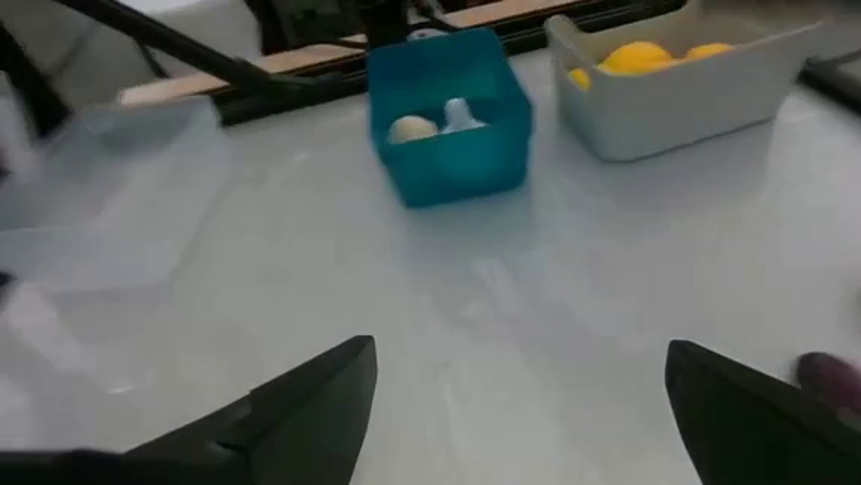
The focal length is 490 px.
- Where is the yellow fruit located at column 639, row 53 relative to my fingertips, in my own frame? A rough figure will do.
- Relative to the jaws and in their own frame, the yellow fruit located at column 639, row 53 is 14 cm right, 9 cm up and 39 cm forward.
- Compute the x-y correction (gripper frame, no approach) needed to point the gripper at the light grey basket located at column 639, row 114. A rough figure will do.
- To center the light grey basket located at column 639, row 114 on the tool axis, the gripper moves 11 cm right and 4 cm up.
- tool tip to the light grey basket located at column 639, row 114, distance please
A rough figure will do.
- Right now, the light grey basket located at column 639, row 114 is 32 cm from the gripper tips.
